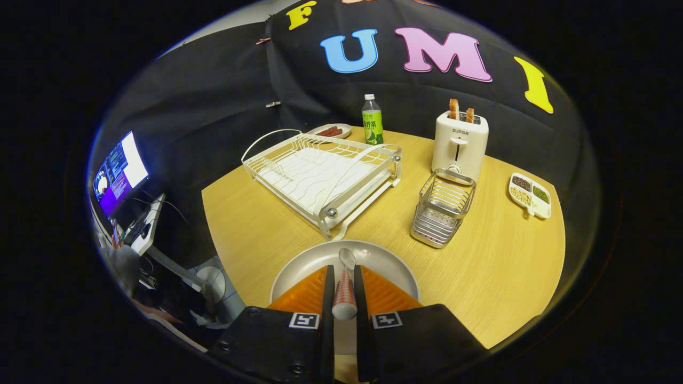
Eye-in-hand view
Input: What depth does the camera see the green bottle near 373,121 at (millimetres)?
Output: 460
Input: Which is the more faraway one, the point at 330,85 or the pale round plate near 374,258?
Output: point at 330,85
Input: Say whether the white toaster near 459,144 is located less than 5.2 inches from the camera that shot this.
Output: no
